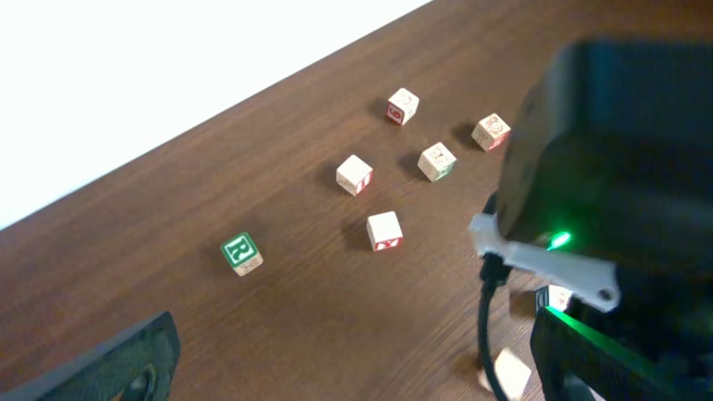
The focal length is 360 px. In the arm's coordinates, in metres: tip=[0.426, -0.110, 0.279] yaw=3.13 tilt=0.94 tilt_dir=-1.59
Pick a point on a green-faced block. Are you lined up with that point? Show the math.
Green-faced block: at (241, 252)
Spot straight below the gripper: (350, 374)
Error right in the picture ~ -0.113 m
Error up in the picture ~ 0.112 m
Picture right, in the arm's axes = (cos(yaw), sin(yaw)) = (cos(3.13), sin(3.13)) = (-1.000, 0.012)
Picture up, in the arm's axes = (-sin(yaw), cos(yaw)) = (-0.012, -1.000)
Move = error right * picture right + error up * picture up = -0.113 * (-1.000, 0.012) + 0.112 * (-0.012, -1.000) = (0.112, -0.113) m
New position = tip + move = (0.426, -0.110) + (0.112, -0.113) = (0.538, -0.223) m
Length of the move = sqrt(0.112**2 + (-0.113)**2) = 0.159 m
Lined up (within 0.02 m)? 0.159 >= 0.02, so no
